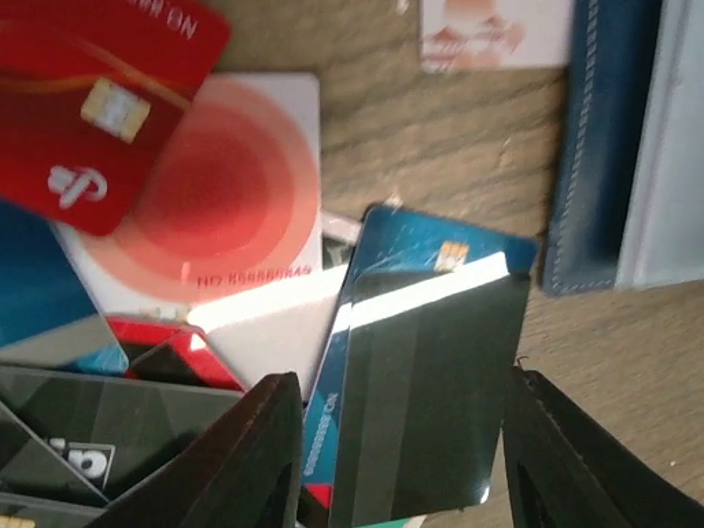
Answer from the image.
Q1. To slide the glossy black card located at (423, 409) horizontally in the image until it touches the red card located at (66, 80), which way does the glossy black card located at (423, 409) move, left or right?
A1. Left.

Q2. To set a sponge in the same half of the image as the part of the card holder located at (612, 80), should the robot put it in the left or right half?
A2. Right.

Q3. Would moving the gripper rightward in the image take it from the glossy black card located at (423, 409) toward the red card located at (66, 80)?
A3. No.

Q4. If arms enter from the left and right edges of the photo and the nearer arm always does the grasp, should the right arm take the card holder located at (612, 80)?
A4. Yes.

Q5. Trimming the picture strip by strip from its bottom, does the red card located at (66, 80) survive longer than the glossy black card located at (423, 409)?
A5. Yes.

